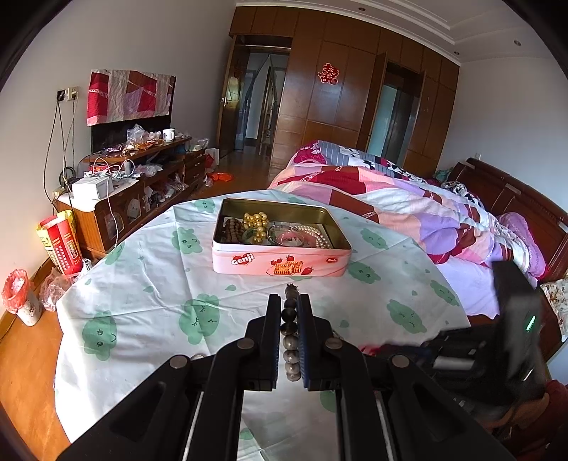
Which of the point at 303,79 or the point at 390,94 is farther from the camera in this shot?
the point at 390,94

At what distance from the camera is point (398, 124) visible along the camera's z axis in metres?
2.959

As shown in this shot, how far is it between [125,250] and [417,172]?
12.179 feet

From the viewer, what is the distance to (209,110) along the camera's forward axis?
2.396 metres

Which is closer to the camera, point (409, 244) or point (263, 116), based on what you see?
point (409, 244)

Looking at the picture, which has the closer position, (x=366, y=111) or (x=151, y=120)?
(x=151, y=120)

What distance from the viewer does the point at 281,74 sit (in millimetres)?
3176

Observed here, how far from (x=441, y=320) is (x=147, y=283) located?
418mm

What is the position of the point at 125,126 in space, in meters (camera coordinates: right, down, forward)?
(-1.123, -0.823, 1.043)

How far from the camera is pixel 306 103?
8.679ft

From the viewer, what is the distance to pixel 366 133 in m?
2.602

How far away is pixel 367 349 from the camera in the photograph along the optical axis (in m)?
0.220

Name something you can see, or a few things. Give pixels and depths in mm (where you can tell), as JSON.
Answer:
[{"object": "cluttered cabinet", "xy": [117, 184], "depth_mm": 896}, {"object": "pink tin", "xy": [280, 261], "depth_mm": 294}, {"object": "dark bead bracelet", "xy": [290, 330]}, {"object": "small ring", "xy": [198, 356]}, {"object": "patchwork quilt", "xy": [408, 213], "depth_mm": 730}]

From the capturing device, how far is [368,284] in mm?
319

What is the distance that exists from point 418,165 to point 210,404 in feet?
12.279

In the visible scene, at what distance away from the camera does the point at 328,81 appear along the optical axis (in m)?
2.407

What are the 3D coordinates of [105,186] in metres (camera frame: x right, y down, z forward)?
(-0.883, -0.285, 0.765)

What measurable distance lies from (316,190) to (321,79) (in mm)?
2744
